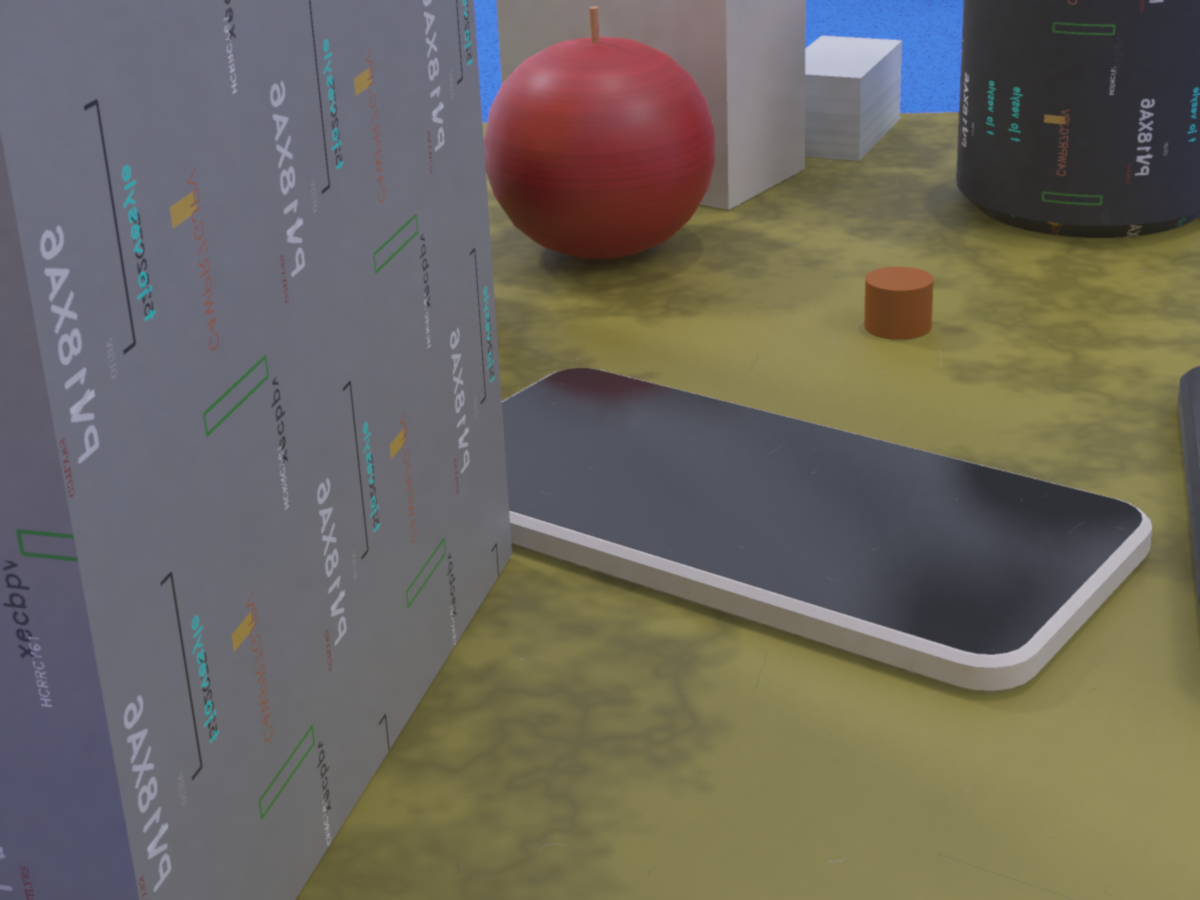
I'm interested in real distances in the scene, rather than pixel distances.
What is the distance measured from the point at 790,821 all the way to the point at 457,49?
0.498 feet

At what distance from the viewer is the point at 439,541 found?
14.37 inches

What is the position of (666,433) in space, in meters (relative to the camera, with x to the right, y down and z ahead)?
(0.015, -0.004, 0.446)

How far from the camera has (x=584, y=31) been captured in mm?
620

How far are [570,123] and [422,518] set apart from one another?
0.703 feet

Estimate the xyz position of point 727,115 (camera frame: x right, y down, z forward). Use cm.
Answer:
(4.0, -10.5, 60.0)

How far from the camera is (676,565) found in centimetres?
39.0

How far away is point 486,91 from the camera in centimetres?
77.0

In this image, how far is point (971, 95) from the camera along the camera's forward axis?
0.58 m

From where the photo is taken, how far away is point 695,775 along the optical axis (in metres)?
0.34

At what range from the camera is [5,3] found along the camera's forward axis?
0.691ft

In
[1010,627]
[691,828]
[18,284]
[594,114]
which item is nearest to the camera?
[18,284]

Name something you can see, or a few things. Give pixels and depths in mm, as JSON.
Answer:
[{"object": "cap", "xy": [898, 303], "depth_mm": 508}, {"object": "block", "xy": [850, 95], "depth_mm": 649}]

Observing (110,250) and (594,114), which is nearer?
(110,250)

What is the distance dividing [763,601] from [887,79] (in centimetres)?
34.7

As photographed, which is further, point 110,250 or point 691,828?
point 691,828

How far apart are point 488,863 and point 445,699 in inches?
2.02

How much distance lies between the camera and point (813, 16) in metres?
0.86
